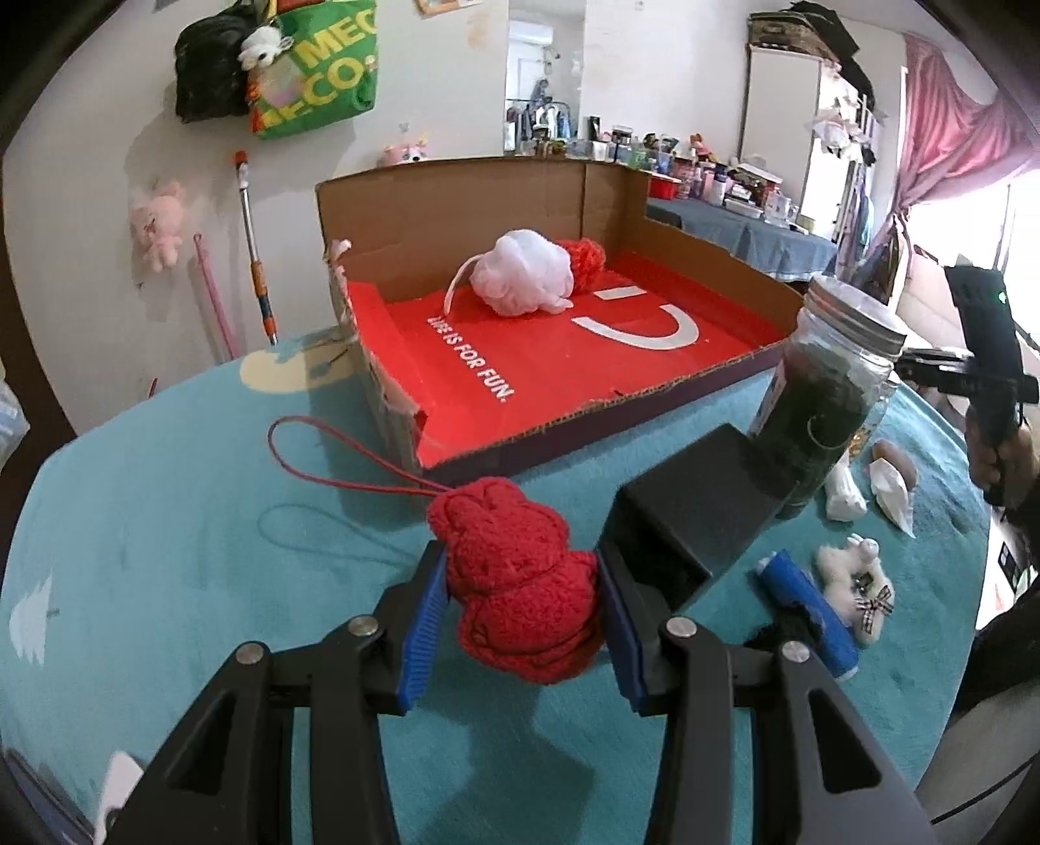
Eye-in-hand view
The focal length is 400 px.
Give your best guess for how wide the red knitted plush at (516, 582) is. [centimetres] 4.2 cm.
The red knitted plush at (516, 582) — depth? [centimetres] 10.0 cm.
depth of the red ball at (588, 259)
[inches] 14.2 in.
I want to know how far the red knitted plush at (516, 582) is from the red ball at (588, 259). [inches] 13.8 in.
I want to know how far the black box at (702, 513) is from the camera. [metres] 0.115 m.
